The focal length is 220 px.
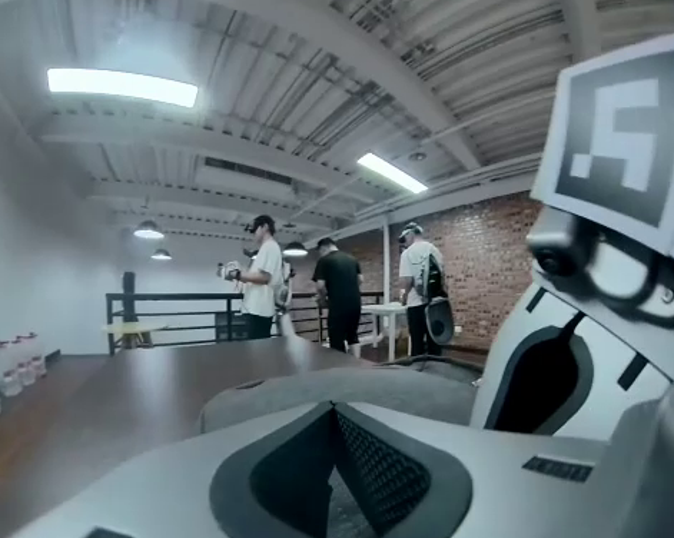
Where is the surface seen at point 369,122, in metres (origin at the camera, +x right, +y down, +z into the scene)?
(0.400, -1.779, 2.369)

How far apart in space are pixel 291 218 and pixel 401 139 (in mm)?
2829

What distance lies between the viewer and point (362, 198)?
12.603 feet

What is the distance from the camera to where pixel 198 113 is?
193.4cm

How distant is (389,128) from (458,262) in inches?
89.69

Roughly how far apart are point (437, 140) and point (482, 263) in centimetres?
190.6

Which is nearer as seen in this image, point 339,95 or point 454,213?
point 339,95

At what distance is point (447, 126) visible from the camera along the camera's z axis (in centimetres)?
194.3

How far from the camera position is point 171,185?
3.32 m

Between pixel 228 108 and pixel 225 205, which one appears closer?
pixel 228 108

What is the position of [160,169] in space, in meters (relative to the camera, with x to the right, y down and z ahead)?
(-2.822, -1.694, 2.788)

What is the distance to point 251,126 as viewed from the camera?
2.33 m

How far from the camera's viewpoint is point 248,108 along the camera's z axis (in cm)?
201.9

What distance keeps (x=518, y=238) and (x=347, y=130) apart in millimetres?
2758

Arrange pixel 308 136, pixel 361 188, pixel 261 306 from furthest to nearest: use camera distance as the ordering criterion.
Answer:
pixel 361 188 → pixel 308 136 → pixel 261 306

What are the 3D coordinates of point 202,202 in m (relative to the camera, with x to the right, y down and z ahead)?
(-2.564, -1.332, 3.703)

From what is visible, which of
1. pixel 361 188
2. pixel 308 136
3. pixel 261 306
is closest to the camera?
pixel 261 306

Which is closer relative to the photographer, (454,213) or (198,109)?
(198,109)

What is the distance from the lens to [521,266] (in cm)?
253.0

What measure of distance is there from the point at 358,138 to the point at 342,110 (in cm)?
52.7

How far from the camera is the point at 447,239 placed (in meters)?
3.48

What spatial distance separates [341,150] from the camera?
9.727ft

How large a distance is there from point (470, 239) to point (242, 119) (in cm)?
359.8
